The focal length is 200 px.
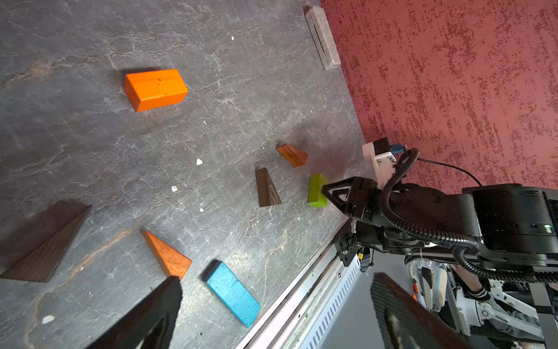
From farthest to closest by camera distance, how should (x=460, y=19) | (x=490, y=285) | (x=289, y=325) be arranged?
(x=490, y=285) → (x=460, y=19) → (x=289, y=325)

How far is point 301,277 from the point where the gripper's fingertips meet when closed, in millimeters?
306

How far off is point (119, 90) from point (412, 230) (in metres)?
0.37

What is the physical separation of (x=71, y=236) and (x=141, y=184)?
0.08 metres

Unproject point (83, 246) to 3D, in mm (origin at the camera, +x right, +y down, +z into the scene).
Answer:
(-186, 66, 187)

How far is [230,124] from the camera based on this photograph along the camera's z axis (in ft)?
1.08

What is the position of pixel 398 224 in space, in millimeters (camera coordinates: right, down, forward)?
(139, 55, 225)

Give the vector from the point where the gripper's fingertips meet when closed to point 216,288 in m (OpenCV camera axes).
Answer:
(-0.076, 0.086, 0.152)

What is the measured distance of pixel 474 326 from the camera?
1.06m

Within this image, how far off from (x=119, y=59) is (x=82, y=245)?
0.20 metres

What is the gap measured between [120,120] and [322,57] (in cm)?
54.7

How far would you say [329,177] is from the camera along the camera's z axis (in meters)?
0.50

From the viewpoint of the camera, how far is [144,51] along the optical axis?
25.9cm

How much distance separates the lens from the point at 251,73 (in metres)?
0.38

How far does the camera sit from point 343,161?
22.14 inches

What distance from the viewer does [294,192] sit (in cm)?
40.1

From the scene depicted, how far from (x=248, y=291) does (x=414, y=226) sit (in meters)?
0.23

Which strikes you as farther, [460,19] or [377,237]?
[460,19]

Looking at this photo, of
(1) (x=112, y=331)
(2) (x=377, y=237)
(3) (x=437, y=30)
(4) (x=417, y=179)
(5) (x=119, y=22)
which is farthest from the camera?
(4) (x=417, y=179)

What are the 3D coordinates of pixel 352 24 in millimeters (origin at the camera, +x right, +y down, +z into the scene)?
(256, -471, 662)

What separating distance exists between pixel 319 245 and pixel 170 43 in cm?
42.6

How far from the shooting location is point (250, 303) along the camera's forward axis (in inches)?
10.72

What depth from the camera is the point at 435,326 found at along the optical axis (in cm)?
6.3

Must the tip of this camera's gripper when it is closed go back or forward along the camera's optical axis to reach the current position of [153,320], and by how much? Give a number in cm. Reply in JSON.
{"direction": "back", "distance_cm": 2.1}

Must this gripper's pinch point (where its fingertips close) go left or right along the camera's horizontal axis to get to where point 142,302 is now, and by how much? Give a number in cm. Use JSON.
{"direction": "left", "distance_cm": 5.2}

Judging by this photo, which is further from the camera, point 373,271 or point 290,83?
point 373,271

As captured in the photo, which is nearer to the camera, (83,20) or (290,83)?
(83,20)
